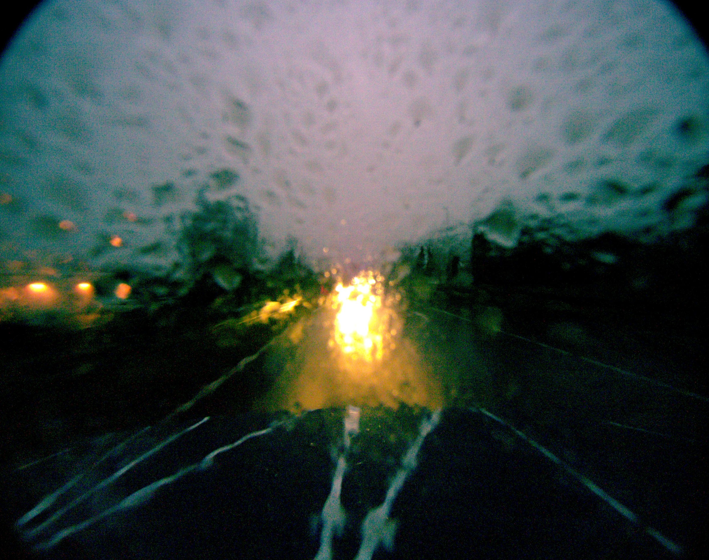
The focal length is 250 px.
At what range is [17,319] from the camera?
593 inches

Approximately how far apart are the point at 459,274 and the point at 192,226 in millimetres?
50568

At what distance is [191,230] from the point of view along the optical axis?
10853 mm

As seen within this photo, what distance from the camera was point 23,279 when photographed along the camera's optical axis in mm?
24439

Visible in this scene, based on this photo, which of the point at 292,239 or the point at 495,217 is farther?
the point at 292,239

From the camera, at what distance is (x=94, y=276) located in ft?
104

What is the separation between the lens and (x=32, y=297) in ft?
82.3

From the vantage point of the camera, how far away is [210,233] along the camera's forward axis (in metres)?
10.9

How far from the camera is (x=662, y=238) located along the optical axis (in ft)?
185

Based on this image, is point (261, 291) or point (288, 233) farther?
point (261, 291)

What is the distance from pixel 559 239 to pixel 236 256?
48664mm

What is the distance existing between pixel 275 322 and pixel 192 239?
4.80m

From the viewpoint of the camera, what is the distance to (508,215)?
58.1 ft

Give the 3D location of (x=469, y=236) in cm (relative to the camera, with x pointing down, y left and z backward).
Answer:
(-1018, -2524, -5523)

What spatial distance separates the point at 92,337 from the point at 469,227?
5998 centimetres

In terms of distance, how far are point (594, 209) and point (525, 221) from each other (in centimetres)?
3041

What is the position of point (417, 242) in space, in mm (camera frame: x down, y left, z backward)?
(-11903, -17846, -72880)

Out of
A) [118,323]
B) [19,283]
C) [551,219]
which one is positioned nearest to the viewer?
[118,323]

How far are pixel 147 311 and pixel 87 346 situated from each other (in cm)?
1216

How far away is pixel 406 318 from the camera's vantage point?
35.6 feet

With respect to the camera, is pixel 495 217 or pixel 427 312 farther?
pixel 495 217

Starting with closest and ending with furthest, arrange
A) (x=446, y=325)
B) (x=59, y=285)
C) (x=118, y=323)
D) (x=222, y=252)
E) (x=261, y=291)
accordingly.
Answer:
(x=446, y=325) < (x=222, y=252) < (x=118, y=323) < (x=59, y=285) < (x=261, y=291)

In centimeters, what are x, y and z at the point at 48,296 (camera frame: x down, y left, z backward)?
(144, 3267, -2649)
